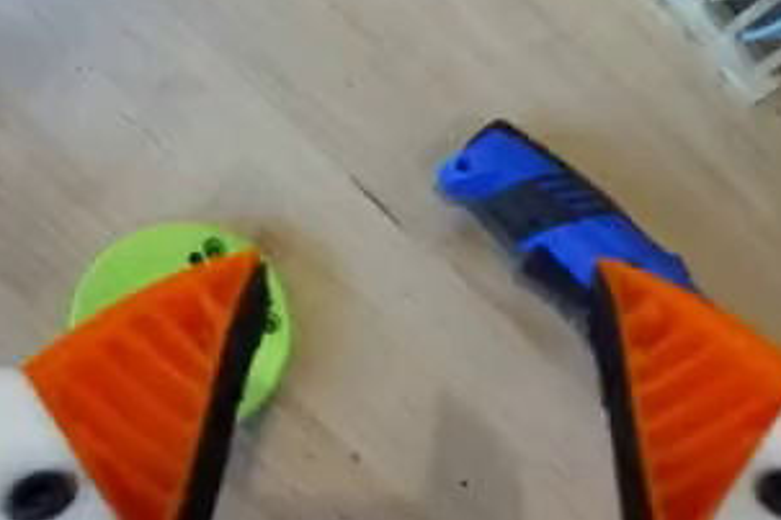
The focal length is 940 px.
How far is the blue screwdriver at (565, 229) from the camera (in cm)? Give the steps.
Actual size ~ 4.9 cm
Endpoints: (527, 274), (600, 191)
Size in pixels = sqrt((600 - 527)**2 + (274 - 191)**2) = 111 px
Depth = focal length * actual size / size in pixels = 940 * 4.9 / 111 = 41.5 cm
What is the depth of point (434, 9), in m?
0.46
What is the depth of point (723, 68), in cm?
49.3
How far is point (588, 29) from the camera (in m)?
0.48
